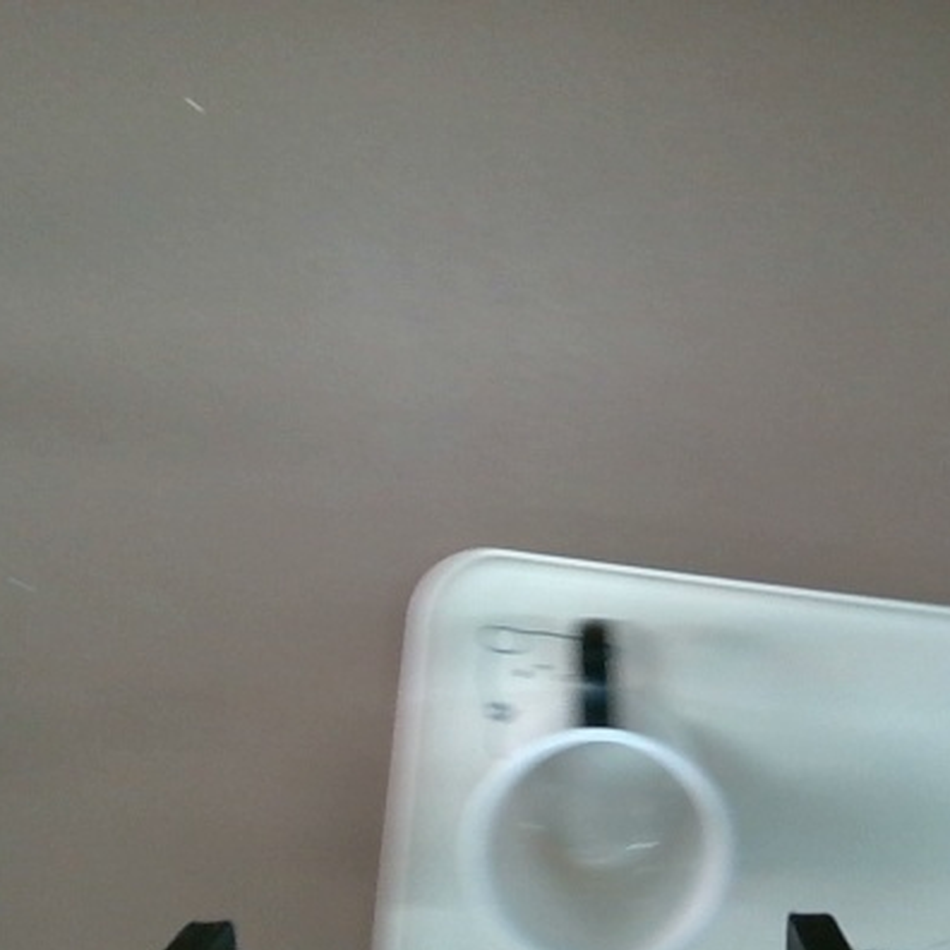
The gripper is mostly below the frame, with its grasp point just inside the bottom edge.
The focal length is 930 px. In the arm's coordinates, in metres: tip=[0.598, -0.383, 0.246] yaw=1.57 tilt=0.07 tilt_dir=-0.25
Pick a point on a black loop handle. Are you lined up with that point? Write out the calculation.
Black loop handle: at (596, 680)
Where the gripper would land: (562, 639)
Error right in the picture ≈ 0.014 m
Error up in the picture ≈ -0.017 m
Picture right, in the arm's axes = (cos(yaw), sin(yaw)) = (cos(1.57), sin(1.57)) = (0.001, 1.000)
Picture up, in the arm's axes = (-sin(yaw), cos(yaw)) = (-1.000, 0.001)
Move = error right · picture right + error up · picture up = 0.014 · (0.001, 1.000) + (-0.017) · (-1.000, 0.001) = (0.017, 0.014) m
New position = tip + move = (0.598, -0.383) + (0.017, 0.014) = (0.615, -0.369) m
Length of the move = √(0.017² + 0.014²) = 0.022 m
Lined up (within 0.02 m)? 0.022 ≥ 0.02, so no
